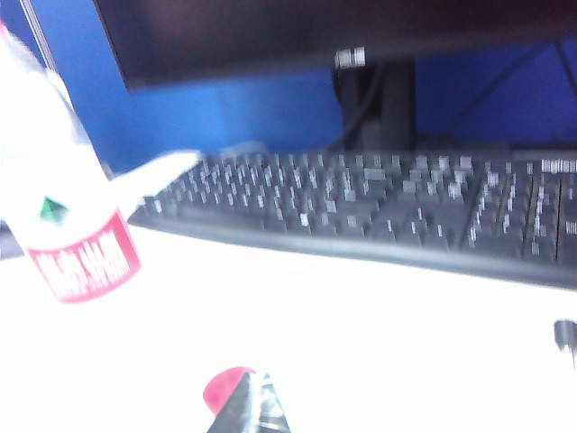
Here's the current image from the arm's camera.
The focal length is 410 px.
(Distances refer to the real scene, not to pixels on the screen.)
Straight-line distance, the spot at pixel x=115, y=250 to the spot at pixel x=268, y=92? 38.8 cm
Straight-line distance, the spot at pixel x=444, y=161 to the spot at pixel x=125, y=143? 63.9 cm
Straight-line distance, the spot at pixel x=377, y=276 to the spot at pixel x=73, y=34? 73.0 cm
Is the spot at pixel x=268, y=92 in excess of 40 cm from the lens? (yes/no) Yes
Estimate the distance from the camera to the spot at pixel x=115, y=250. 27.3 cm
